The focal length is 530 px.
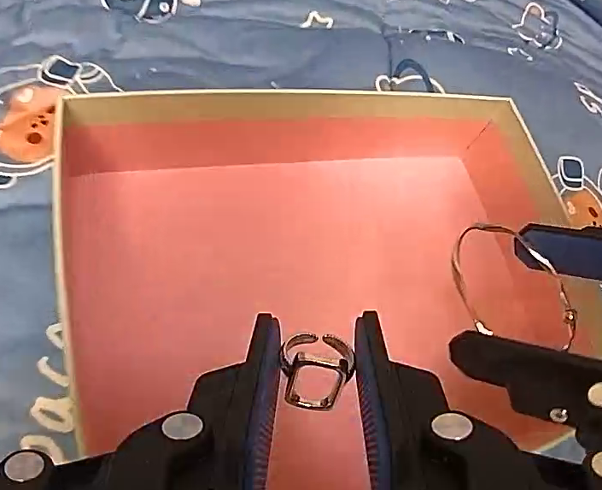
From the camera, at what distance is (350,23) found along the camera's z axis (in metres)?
0.305

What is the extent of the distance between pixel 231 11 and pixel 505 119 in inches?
6.43

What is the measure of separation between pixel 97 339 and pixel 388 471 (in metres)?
0.129

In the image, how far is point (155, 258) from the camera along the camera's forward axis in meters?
0.195

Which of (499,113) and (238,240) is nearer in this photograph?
(238,240)

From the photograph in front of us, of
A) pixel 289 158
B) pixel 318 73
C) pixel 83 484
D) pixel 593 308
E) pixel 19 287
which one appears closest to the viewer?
pixel 83 484

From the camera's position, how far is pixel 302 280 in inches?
8.23

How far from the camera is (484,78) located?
10.85 inches

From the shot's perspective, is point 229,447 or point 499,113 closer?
point 229,447

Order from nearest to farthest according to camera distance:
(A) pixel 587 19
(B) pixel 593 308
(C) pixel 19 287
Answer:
(C) pixel 19 287 → (B) pixel 593 308 → (A) pixel 587 19

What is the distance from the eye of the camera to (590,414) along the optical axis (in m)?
0.108

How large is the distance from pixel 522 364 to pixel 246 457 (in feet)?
0.277

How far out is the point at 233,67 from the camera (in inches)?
9.86

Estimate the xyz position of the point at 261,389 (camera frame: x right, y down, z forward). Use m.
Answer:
(-0.007, 0.027, 0.096)

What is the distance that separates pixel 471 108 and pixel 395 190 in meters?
0.053

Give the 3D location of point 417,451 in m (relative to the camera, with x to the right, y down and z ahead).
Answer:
(0.018, 0.034, 0.079)

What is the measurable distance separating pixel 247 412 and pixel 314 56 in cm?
22.2

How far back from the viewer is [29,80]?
0.213 m

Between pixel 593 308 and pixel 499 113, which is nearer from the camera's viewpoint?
pixel 593 308

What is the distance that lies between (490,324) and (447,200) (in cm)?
6.5

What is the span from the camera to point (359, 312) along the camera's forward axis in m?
0.210

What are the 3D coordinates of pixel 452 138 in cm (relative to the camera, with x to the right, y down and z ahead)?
(7.4, -5.1, 24.7)

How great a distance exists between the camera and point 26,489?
0.065 meters
